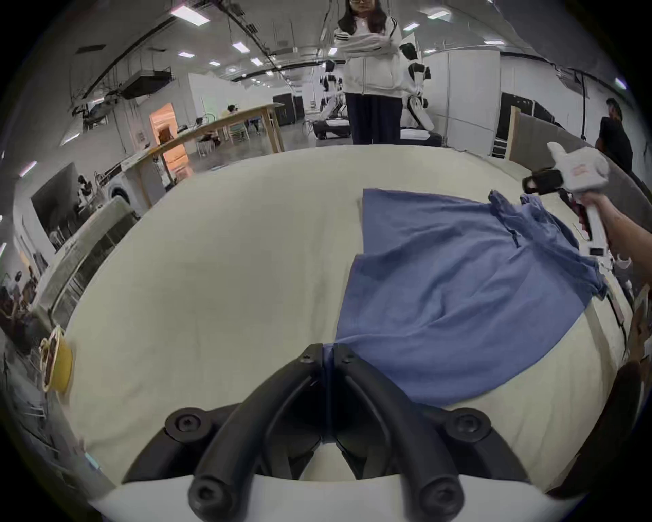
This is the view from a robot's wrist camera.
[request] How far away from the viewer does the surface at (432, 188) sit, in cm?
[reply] ~40.9 centimeters
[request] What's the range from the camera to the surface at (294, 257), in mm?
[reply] ~274 millimeters
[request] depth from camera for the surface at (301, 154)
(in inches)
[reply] ~29.4 inches
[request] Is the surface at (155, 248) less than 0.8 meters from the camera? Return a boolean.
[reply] True
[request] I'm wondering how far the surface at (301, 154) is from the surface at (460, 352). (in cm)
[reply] ~85.2 centimeters
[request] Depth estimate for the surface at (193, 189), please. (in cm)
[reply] ~64.6 centimeters
